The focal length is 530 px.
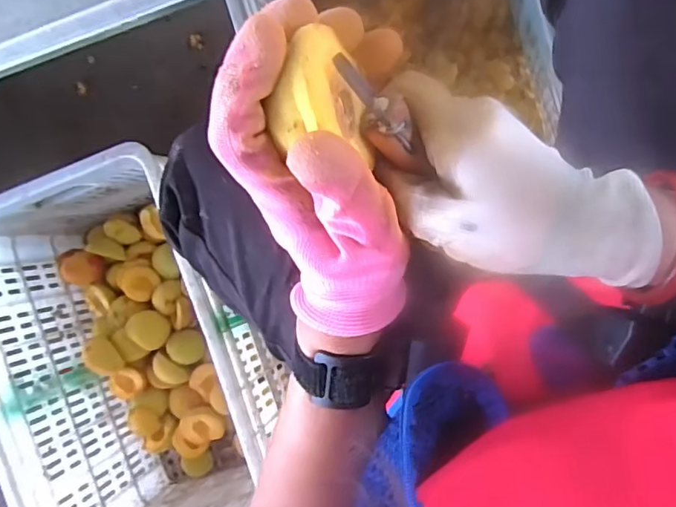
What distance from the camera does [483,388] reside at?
29.5 cm

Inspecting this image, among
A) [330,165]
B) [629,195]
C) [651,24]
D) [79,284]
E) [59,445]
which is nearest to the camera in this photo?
[330,165]

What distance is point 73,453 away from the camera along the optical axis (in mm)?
904

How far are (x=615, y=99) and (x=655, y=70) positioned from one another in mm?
34

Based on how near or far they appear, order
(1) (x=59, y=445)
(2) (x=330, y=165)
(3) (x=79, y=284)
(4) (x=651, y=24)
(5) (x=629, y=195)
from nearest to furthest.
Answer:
(2) (x=330, y=165)
(5) (x=629, y=195)
(4) (x=651, y=24)
(1) (x=59, y=445)
(3) (x=79, y=284)

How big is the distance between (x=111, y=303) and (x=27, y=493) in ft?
0.98

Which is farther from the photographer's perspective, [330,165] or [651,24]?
[651,24]

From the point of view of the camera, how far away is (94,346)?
3.104 feet

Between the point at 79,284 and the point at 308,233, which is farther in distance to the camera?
the point at 79,284

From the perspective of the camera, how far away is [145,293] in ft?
3.16

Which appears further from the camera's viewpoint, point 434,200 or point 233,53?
point 434,200

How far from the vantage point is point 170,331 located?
37.61 inches

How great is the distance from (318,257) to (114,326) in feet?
2.65

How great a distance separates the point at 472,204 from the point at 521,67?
25.05 inches

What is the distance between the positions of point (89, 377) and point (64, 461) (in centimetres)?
14.0

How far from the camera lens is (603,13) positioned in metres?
0.37

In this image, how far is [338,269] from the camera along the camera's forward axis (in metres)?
0.24

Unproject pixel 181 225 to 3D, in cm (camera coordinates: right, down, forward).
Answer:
(-15.0, -2.9, 56.1)

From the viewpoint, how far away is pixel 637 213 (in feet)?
0.72

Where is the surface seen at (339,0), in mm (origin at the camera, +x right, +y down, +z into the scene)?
(9, -436, 917)

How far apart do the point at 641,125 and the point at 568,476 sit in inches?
10.69

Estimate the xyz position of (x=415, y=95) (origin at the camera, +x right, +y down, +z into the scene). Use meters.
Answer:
(0.036, -0.070, 0.230)

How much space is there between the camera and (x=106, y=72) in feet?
3.58
